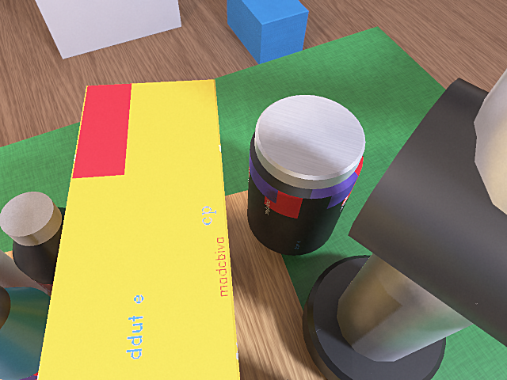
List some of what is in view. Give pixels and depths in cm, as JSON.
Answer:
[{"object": "jar", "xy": [302, 172], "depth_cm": 25.0}]

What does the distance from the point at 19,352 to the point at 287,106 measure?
219 mm

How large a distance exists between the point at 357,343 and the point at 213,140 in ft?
0.608

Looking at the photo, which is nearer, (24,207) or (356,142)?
(24,207)

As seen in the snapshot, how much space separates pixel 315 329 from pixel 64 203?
26.2 cm

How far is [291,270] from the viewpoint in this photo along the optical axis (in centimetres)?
34.7

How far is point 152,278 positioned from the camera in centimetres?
13.3

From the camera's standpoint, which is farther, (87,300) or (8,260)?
(8,260)

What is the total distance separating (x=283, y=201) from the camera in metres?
0.274

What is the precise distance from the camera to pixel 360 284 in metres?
0.237

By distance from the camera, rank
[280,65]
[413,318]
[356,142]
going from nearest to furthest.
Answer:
1. [413,318]
2. [356,142]
3. [280,65]

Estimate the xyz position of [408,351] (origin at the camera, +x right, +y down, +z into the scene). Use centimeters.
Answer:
(9.6, 10.0, 24.1)

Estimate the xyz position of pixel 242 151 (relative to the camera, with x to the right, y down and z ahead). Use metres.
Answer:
(-0.012, -0.041, 0.417)

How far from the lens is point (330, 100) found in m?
0.285

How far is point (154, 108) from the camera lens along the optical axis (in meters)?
0.175

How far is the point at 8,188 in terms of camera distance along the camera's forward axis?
0.383 meters

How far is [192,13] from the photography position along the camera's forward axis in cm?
187.0

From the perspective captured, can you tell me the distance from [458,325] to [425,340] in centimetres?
3.5
